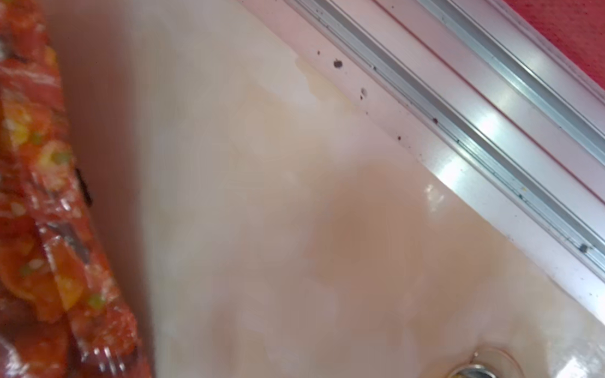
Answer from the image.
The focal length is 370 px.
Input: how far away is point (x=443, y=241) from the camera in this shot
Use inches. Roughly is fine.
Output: 4 inches.
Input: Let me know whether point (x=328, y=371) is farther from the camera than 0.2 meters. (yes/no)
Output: No.
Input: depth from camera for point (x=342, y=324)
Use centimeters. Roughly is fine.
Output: 11 centimeters.
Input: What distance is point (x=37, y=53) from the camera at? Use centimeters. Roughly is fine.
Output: 10 centimeters.
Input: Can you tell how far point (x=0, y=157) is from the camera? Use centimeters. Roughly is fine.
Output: 10 centimeters.
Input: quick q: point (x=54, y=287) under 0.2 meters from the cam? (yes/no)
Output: Yes.
